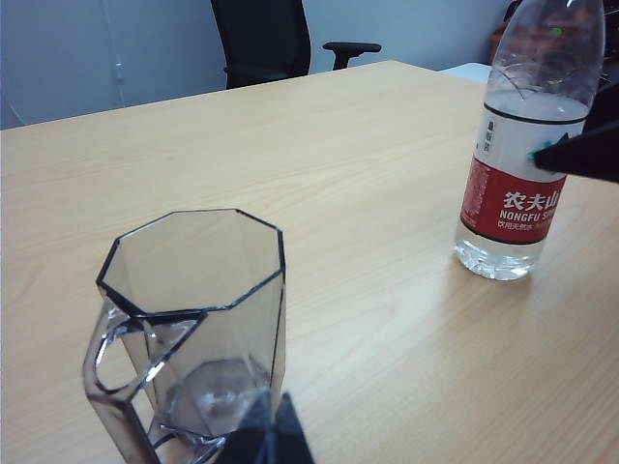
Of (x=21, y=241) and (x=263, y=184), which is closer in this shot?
(x=21, y=241)

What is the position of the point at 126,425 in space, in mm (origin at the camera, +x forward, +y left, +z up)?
(152, 66, -67)

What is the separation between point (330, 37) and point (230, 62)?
811mm

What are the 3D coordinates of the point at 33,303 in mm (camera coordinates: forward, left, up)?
(318, 205, -50)

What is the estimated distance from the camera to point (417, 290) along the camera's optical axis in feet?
1.09

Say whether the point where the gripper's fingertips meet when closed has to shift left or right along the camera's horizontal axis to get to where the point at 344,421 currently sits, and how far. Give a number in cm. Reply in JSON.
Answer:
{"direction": "right", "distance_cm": 2.4}

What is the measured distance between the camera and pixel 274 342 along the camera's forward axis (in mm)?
204

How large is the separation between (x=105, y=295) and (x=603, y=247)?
38.6 centimetres

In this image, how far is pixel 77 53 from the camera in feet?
5.32

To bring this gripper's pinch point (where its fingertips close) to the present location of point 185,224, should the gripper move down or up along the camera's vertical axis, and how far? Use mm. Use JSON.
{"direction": "up", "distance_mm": 42}

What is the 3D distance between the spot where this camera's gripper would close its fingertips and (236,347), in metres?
0.09

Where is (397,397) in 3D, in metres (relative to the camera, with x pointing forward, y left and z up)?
(0.253, -0.046, -0.095)

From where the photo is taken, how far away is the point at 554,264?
359 millimetres

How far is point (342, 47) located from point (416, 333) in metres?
1.70

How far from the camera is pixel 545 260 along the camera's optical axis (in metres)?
0.36

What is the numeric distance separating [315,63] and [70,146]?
1.81 metres

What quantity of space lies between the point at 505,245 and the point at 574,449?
0.14 metres

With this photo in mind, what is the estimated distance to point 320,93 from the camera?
0.76 m

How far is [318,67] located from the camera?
2.21 metres

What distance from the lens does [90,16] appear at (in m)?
1.59

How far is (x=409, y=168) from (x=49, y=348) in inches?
15.32

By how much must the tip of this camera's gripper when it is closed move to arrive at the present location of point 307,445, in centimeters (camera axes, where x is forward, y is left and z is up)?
(13.5, -0.4, -7.2)

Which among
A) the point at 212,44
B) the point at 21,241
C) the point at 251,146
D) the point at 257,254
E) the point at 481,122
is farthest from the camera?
the point at 212,44

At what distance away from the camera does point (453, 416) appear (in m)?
0.24

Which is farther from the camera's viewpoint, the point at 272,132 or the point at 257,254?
the point at 272,132

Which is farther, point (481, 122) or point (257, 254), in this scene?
point (481, 122)

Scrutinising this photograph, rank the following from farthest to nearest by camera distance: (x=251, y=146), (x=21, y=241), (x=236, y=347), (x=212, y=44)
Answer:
(x=212, y=44) → (x=251, y=146) → (x=21, y=241) → (x=236, y=347)
